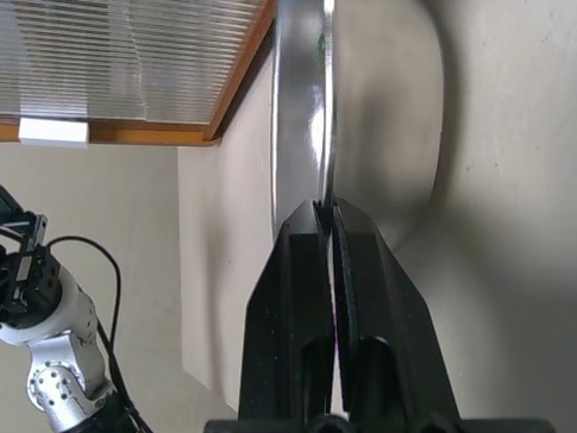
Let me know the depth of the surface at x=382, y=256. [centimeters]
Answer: 8.2 cm
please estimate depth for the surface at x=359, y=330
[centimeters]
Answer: 7.0 cm
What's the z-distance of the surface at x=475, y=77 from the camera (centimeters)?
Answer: 14.2 cm
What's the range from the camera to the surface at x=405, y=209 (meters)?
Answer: 0.136 m
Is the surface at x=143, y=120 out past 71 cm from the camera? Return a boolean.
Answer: false
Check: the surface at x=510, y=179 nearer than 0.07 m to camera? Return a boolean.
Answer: false
